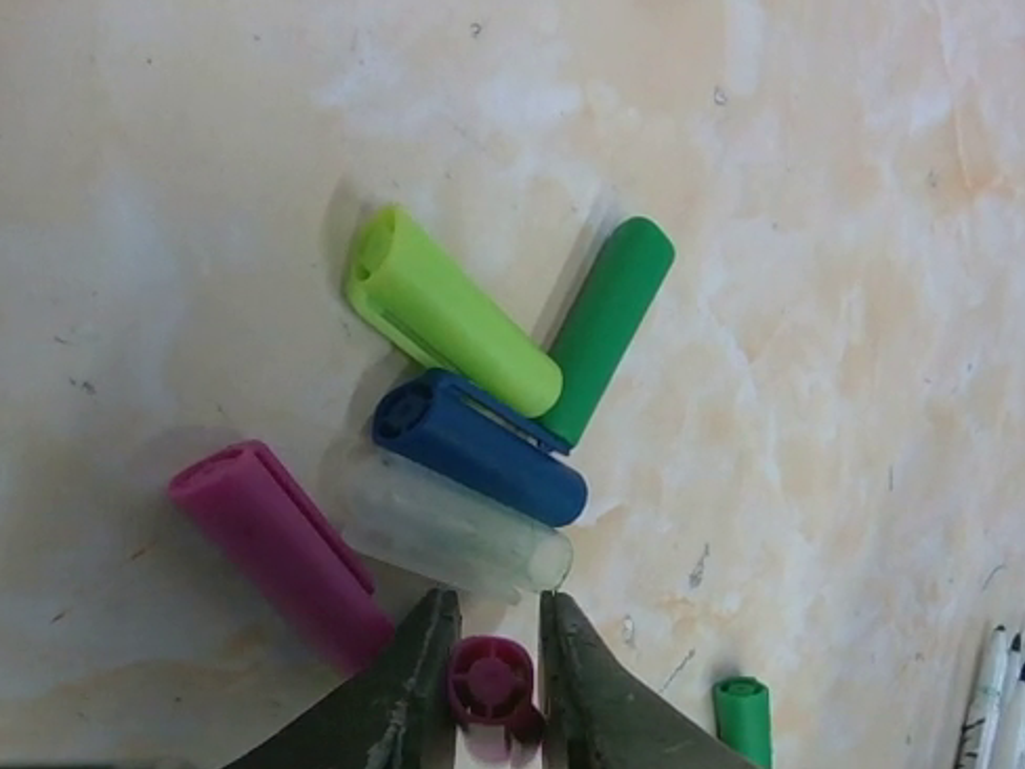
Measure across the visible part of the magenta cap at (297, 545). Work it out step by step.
Real size: about 1.3 cm
Opposite edges: (257, 585), (325, 519)
Size in the image = sqrt((325 - 257)^2 + (585 - 519)^2) = 95 px
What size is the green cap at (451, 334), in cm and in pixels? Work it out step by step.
Real size: about 3.9 cm
Opposite edges: (357, 238), (532, 416)
Size in the image = sqrt((532 - 357)^2 + (416 - 238)^2) = 250 px
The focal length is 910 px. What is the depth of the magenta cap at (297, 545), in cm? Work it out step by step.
Depth = focal length * real size / size in the image = 910 * 1.3 / 95 = 12.5 cm
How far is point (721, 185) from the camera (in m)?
0.18
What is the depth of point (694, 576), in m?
0.20
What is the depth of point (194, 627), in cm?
12.4
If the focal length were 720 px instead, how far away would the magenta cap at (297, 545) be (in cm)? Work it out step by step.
Depth = focal length * real size / size in the image = 720 * 1.3 / 95 = 9.9 cm
